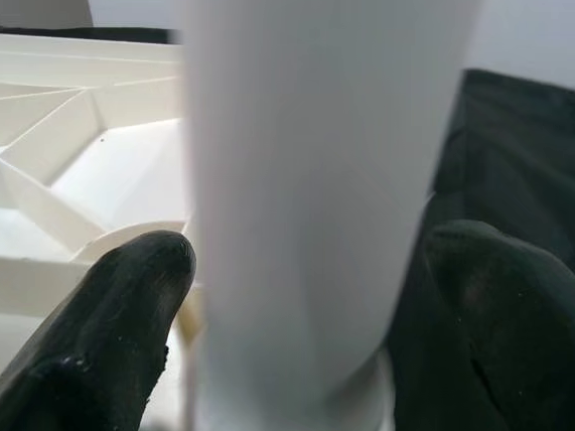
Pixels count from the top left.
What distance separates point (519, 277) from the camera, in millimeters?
That's 70 mm.
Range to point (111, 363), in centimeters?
I'd say 6.2 cm.
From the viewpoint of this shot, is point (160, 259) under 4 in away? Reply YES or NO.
YES
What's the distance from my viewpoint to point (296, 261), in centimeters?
Roughly 7.9 cm from the viewpoint.
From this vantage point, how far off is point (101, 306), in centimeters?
The camera is 6.3 cm from point (101, 306).
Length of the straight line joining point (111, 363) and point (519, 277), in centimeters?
That's roughly 6.7 cm.
